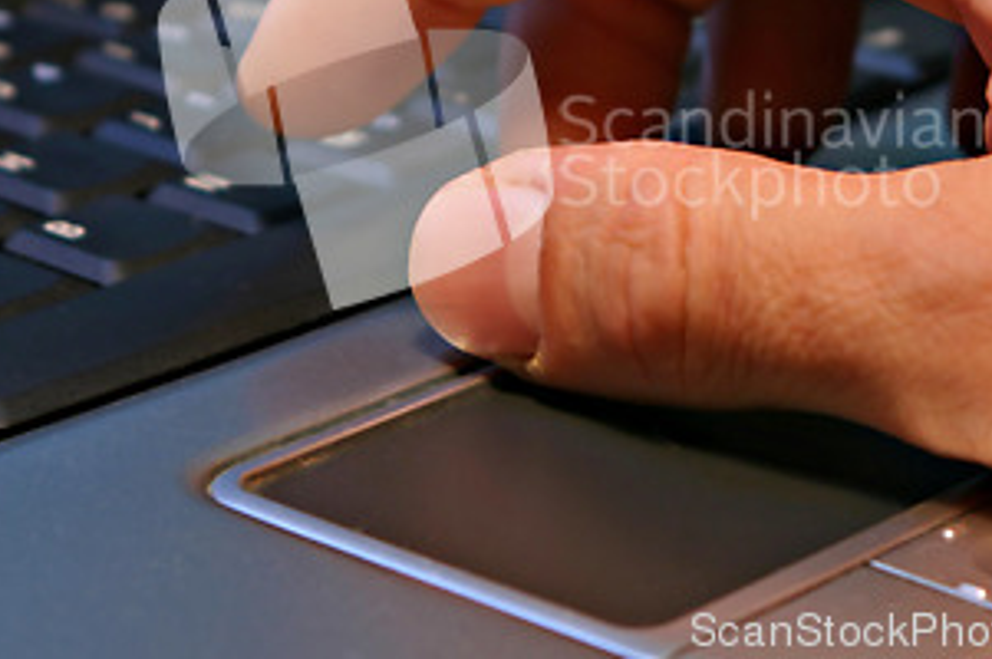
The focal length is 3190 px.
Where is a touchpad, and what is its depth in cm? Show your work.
Pixel: (588, 495)
Opposite edges: (219, 489), (963, 476)
Span in the image = sqrt((963 - 219)^2 + (489 - 476)^2) = 744 px
Real span: about 6.3 cm
Distance from the camera = focal length * real span / span in the image = 3190 * 6.3 / 744 = 27.0 cm
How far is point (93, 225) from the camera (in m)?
0.312
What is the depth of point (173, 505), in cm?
26.7
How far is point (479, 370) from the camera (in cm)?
29.0
